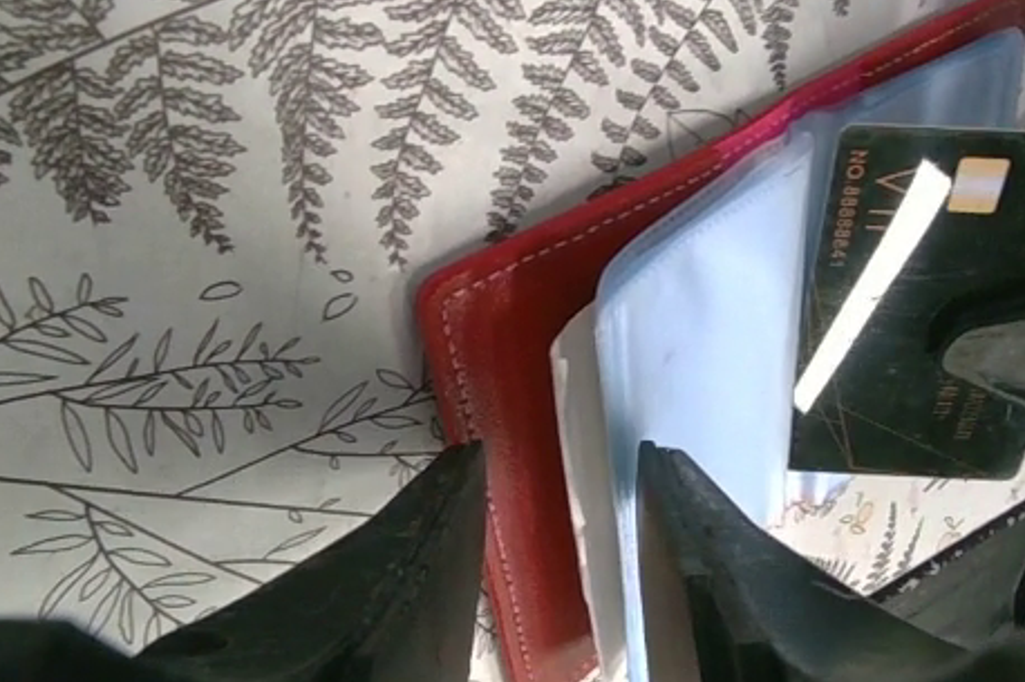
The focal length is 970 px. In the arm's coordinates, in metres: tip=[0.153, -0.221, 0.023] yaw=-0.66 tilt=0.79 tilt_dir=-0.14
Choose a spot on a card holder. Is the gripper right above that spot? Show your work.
Card holder: pixel (497, 302)
Going straight down, the gripper lands at: (545, 455)
Error right in the picture ≈ -0.002 m
Error up in the picture ≈ 0.024 m
Picture right, in the arm's axes = (cos(yaw), sin(yaw)) = (cos(-0.66), sin(-0.66)) = (0.790, -0.613)
Picture up, in the arm's axes = (-sin(yaw), cos(yaw)) = (0.613, 0.790)
Move = error right · picture right + error up · picture up = -0.002 · (0.790, -0.613) + 0.024 · (0.613, 0.790) = (0.013, 0.020) m
Goal = tip + move = (0.153, -0.221) + (0.013, 0.020) = (0.166, -0.201) m
Distance to move = √(0.013² + 0.020²) = 0.024 m
Lined up (within 0.02 m)? 0.024 ≥ 0.02, so no
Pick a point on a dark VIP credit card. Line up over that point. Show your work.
Dark VIP credit card: pixel (972, 213)
Going straight down, the gripper lands at: (545, 455)
Error right in the picture ≈ 0.084 m
Error up in the picture ≈ 0.026 m
Picture right, in the arm's axes = (cos(yaw), sin(yaw)) = (cos(-0.66), sin(-0.66)) = (0.790, -0.613)
Picture up, in the arm's axes = (-sin(yaw), cos(yaw)) = (0.613, 0.790)
Move = error right · picture right + error up · picture up = 0.084 · (0.790, -0.613) + 0.026 · (0.613, 0.790) = (0.082, -0.031) m
Goal = tip + move = (0.153, -0.221) + (0.082, -0.031) = (0.235, -0.252) m
Distance to move = √(0.082² + (-0.031)²) = 0.088 m
Lined up to begin with (within 0.02 m)? 0.088 ≥ 0.02, so no
